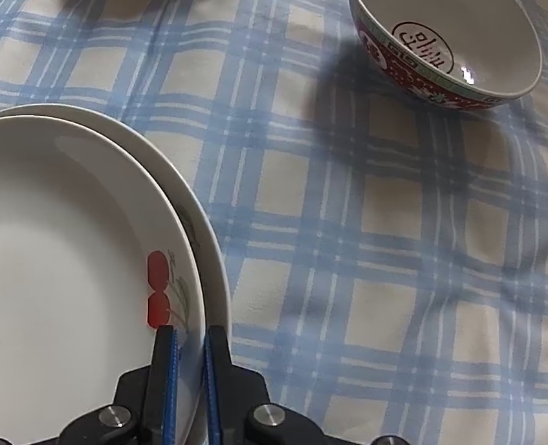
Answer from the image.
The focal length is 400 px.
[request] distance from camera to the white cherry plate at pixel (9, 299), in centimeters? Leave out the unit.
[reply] 14.0
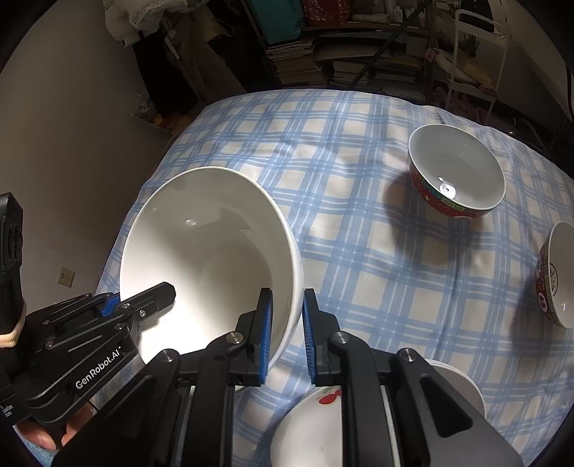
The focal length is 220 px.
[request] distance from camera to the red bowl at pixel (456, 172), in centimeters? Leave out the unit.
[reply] 18.9
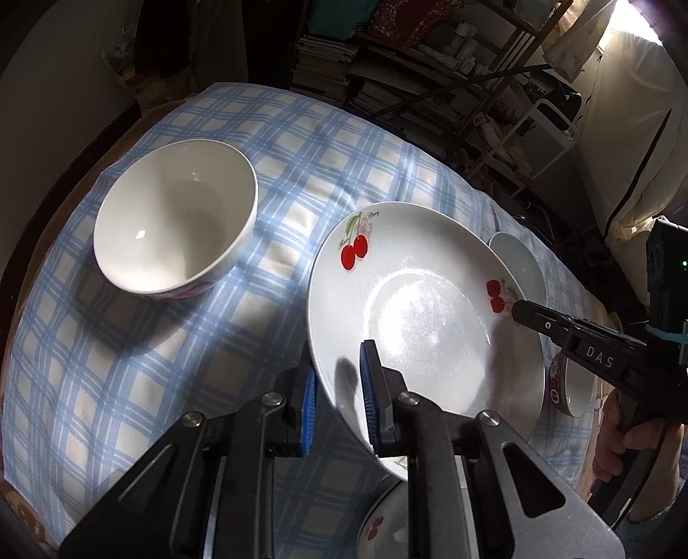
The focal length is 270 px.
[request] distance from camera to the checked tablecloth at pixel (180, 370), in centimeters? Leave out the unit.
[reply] 16.8
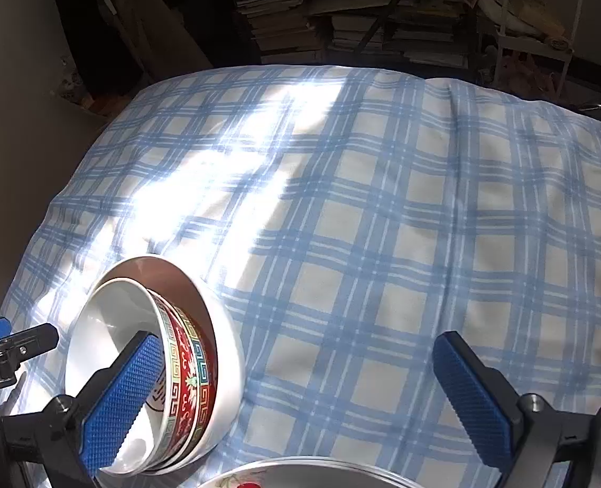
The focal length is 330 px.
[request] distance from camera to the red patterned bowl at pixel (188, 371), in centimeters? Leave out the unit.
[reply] 14.1
